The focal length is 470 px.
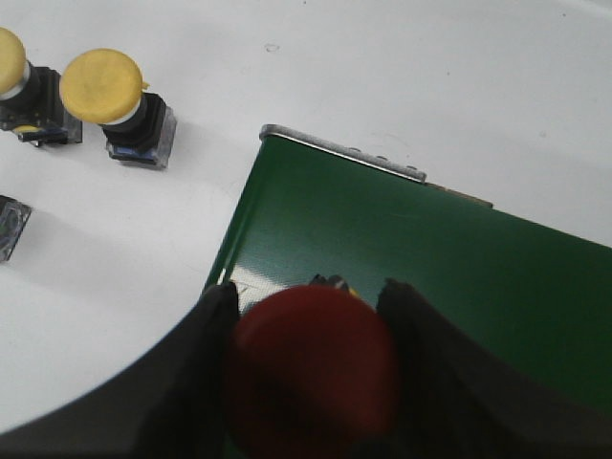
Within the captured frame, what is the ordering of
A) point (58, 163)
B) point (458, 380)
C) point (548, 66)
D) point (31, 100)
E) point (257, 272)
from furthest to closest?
point (548, 66) > point (58, 163) > point (31, 100) > point (257, 272) > point (458, 380)

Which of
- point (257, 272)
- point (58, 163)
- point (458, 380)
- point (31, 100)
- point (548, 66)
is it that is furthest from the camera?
point (548, 66)

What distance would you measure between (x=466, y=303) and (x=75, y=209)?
0.225 meters

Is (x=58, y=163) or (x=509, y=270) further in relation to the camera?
(x=58, y=163)

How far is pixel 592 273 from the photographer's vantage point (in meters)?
0.208

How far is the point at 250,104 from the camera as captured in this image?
29.9 cm

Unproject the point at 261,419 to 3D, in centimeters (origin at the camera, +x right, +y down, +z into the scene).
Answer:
(-0.9, 4.2, 9.3)

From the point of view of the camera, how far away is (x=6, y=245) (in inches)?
10.55

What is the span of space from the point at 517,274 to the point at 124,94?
0.195 meters

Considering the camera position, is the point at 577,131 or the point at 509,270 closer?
the point at 509,270

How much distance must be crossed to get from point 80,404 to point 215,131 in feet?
0.781

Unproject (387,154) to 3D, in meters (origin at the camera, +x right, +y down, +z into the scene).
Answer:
(0.050, -0.034, 0.292)

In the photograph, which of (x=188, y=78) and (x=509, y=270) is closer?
(x=509, y=270)

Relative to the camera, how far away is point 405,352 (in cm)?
10.2

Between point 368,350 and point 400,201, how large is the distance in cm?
12.7

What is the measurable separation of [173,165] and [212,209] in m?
0.037

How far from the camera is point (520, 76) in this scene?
306mm

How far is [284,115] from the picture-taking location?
297 mm

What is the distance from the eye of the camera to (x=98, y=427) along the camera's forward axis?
62 millimetres

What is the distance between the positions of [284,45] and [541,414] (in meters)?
0.283

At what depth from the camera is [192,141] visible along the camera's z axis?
11.51 inches

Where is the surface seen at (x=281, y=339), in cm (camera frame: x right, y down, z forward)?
(-0.5, 2.6, 9.4)

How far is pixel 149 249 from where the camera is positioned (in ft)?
0.907
